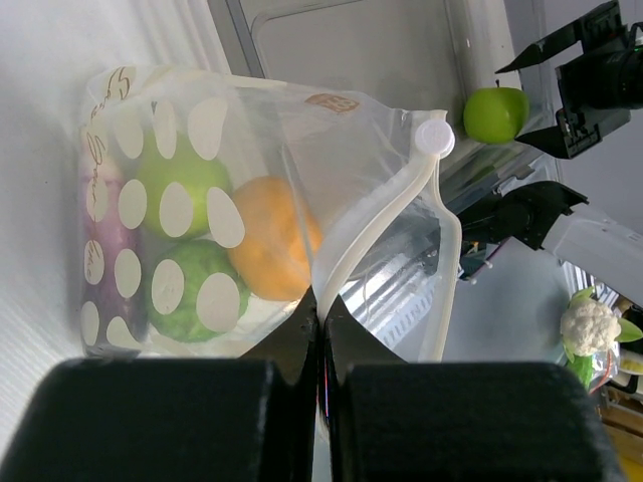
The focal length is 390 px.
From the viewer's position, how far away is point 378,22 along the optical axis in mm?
436

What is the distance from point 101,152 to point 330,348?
0.258m

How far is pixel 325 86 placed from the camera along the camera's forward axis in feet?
1.324

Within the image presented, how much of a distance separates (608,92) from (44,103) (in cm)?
49.1

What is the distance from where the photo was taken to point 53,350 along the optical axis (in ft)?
0.970

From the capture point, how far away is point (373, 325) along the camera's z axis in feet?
1.585

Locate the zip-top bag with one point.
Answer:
(251, 121)

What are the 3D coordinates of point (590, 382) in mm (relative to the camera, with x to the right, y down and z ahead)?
(613, 327, 882)

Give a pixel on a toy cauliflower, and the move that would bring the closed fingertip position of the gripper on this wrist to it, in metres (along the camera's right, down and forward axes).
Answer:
(591,323), offset (0.525, 0.147, 0.602)

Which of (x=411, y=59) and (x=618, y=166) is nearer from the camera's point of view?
(x=411, y=59)

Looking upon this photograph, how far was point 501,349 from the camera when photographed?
0.685m

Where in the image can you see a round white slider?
(435, 136)

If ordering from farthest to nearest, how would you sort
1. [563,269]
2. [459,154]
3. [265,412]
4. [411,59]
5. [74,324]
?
[563,269], [459,154], [411,59], [74,324], [265,412]

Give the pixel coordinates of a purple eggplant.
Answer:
(105, 251)

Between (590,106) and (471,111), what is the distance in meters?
0.139

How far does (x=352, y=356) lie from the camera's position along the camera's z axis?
0.081 meters

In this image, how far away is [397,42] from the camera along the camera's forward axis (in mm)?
455

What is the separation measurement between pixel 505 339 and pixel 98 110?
688mm

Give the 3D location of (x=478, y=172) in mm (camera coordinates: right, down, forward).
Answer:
(211, -90, 528)

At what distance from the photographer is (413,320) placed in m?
0.531
